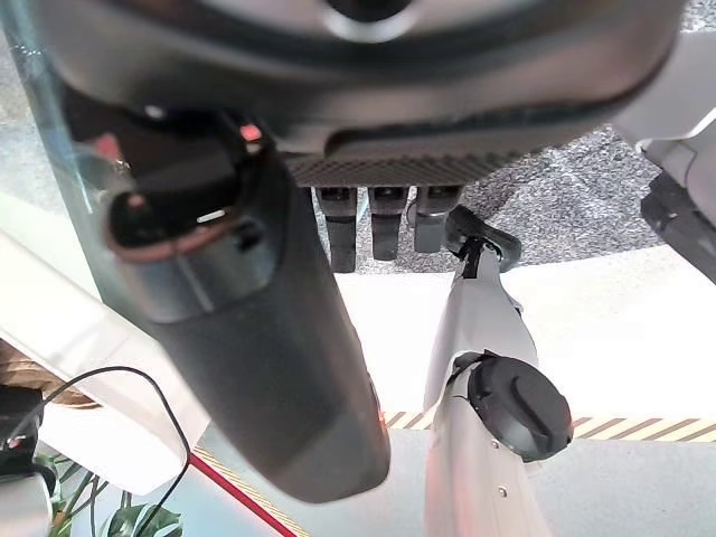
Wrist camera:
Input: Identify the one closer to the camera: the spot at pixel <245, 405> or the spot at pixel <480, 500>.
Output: the spot at pixel <245, 405>
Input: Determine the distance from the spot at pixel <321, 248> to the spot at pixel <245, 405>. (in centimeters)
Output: 3.7 cm
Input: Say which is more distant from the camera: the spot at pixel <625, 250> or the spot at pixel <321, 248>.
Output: the spot at pixel <625, 250>
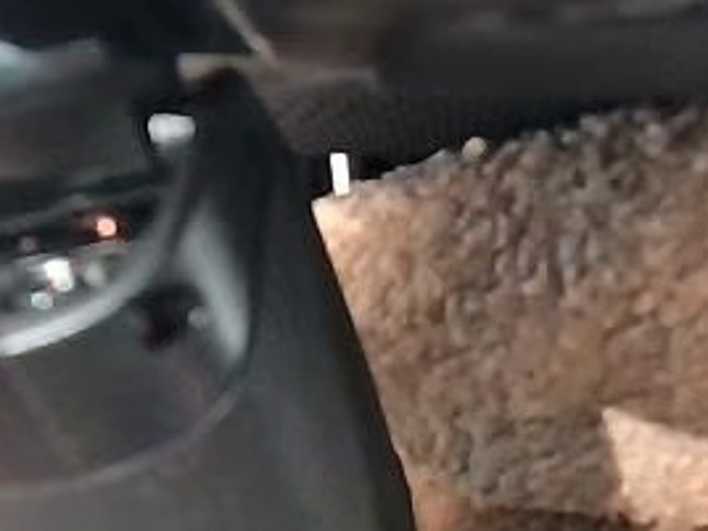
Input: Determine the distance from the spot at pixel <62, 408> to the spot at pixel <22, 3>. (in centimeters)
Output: 2.6 cm
